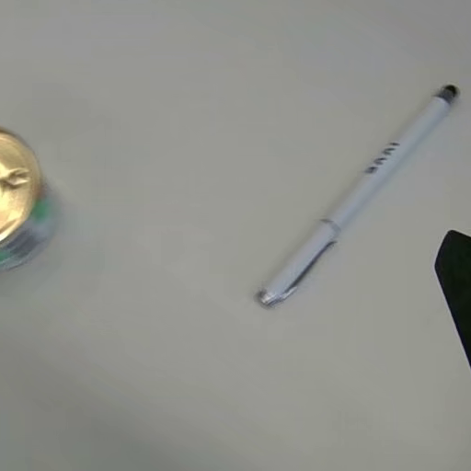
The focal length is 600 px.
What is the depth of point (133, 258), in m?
0.33
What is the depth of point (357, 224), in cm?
30.9
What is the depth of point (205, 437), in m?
0.29
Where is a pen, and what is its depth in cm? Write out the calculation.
Position in the image: (356, 193)
Edges: (264, 305), (454, 86)
Size in pixels = √((454 − 264)² + (305 − 86)²) = 290 px
Actual size ≈ 16.1 cm
Distance from the camera = focal length × actual size ÷ size in pixels = 600 × 16.1 ÷ 290 = 33.3 cm
